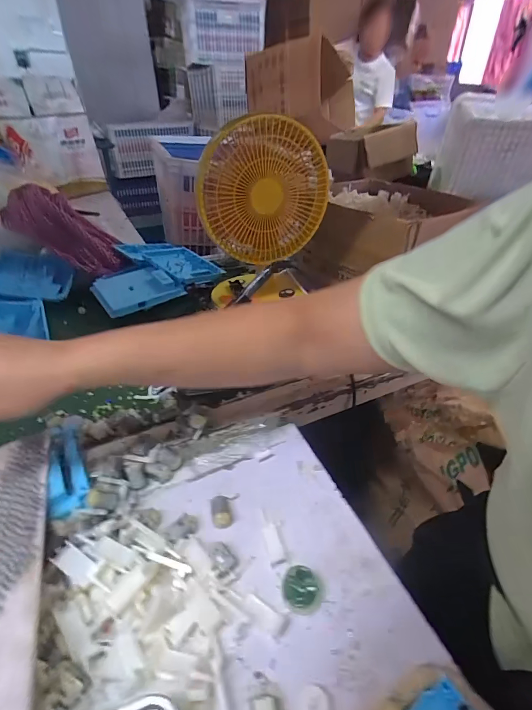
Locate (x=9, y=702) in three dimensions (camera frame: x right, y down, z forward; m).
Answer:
(-0.158, 0.214, 0.215)

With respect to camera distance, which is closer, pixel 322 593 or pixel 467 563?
pixel 322 593

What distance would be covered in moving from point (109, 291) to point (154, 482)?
447mm

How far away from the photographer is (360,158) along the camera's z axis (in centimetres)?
123.0

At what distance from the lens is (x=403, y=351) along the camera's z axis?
0.263 m

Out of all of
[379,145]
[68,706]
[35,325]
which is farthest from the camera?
[379,145]

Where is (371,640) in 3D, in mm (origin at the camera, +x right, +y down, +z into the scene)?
(85, 230, 280)

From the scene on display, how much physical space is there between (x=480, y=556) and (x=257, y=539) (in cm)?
33.1

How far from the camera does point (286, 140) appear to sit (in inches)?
20.01

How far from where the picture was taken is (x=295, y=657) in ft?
0.896

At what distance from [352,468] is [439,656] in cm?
75.5

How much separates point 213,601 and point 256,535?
0.073 metres

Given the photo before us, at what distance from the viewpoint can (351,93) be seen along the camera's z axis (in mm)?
2105

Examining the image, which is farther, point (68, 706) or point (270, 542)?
point (270, 542)

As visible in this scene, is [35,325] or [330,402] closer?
[330,402]

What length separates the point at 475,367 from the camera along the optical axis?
240mm

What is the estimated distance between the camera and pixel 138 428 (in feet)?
1.466

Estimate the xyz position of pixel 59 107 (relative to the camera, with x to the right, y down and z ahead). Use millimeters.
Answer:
(-794, -951, 1335)

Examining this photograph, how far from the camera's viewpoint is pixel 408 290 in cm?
25.0

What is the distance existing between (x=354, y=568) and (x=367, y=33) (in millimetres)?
2368

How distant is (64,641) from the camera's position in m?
0.269

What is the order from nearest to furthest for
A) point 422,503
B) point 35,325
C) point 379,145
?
point 35,325 → point 422,503 → point 379,145

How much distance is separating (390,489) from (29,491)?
90.8 centimetres
